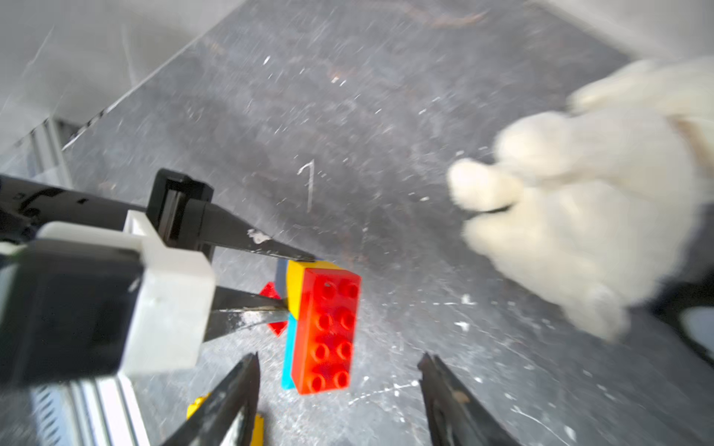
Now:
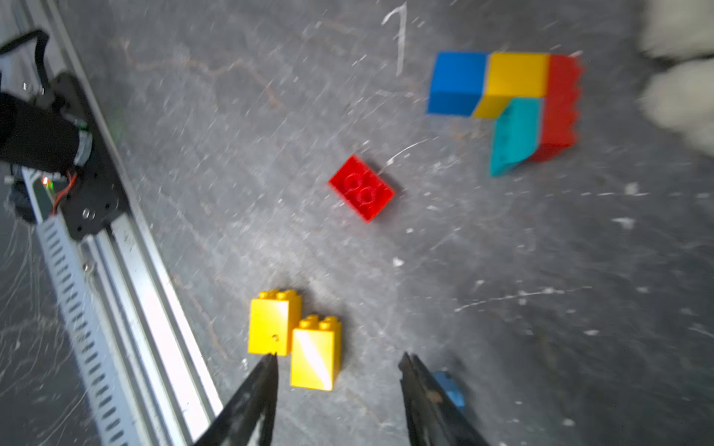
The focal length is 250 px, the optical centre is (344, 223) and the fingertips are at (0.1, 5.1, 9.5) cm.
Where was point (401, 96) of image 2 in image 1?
[309, 228]
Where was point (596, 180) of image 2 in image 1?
[442, 292]
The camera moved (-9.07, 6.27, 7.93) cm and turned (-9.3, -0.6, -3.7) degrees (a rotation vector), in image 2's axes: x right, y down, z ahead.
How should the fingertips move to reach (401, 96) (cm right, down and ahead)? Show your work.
Same point in image 1: (309, 228)
Lens distortion: small
With the camera's turn undone = (309, 228) rotated by (9.3, 0.6, 3.7) degrees = (312, 185)
Disparity in x = 312 − 401 = -89 px
Pixels from centre = 312 − 344 = -32 px
Depth = (focal length × move right − pixels from centre × move ahead) / disparity = (250 × (-9.07) − (-32) × 7.93) / (-89) = (-2267.5 − (-253.76)) / (-89) = -2013.74 / (-89) = 22.6 cm
Right of the camera ≈ 5.2 cm
Down from the camera ≈ -10.8 cm
Offset = (right, down, depth) − fingertips = (5.2, -10.8, 22.6) − (0.1, 5.1, 9.5) = (5.1, -15.9, 13.1) cm
Between the fingers? no
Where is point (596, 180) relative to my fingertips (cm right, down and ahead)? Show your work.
Same point in image 1: (442, 292)
Lens distortion: small
With the camera's turn undone = (442, 292) rotated by (9.3, 0.6, 3.7) degrees = (439, 256)
Disparity in x = 439 − 596 = -157 px
Pixels from centre = 439 − 344 = 95 px
Depth = (focal length × move right − pixels from centre × move ahead) / disparity = (250 × (-9.07) − 95 × 7.93) / (-157) = (-2267.5 − 753.35) / (-157) = -3020.85 / (-157) = 19.2 cm
Right of the camera ≈ 19.5 cm
Down from the camera ≈ -3.1 cm
Offset = (right, down, depth) − fingertips = (19.5, -3.1, 19.2) − (0.1, 5.1, 9.5) = (19.4, -8.2, 9.7) cm
Between the fingers? no
